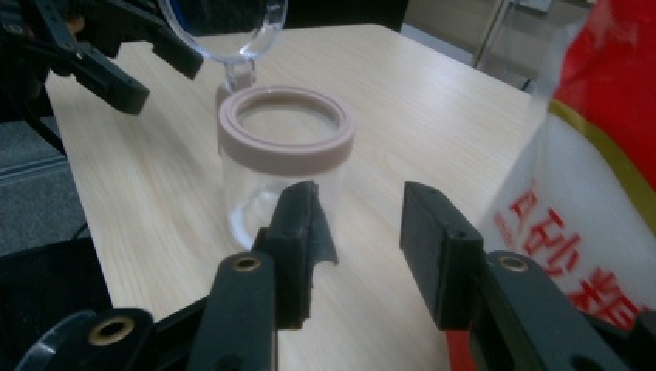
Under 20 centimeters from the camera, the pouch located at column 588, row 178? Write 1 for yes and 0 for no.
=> 1
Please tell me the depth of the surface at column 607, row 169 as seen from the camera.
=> It's roughly 11.1 centimeters from the lens.
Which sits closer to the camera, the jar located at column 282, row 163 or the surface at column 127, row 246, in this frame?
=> The jar located at column 282, row 163 is nearer.
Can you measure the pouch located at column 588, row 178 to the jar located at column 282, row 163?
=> Looks like 12.6 centimeters.
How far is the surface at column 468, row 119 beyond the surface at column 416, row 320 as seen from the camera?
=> 21.8 centimeters.
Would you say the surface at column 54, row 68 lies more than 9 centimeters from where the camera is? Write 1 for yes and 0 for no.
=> 1
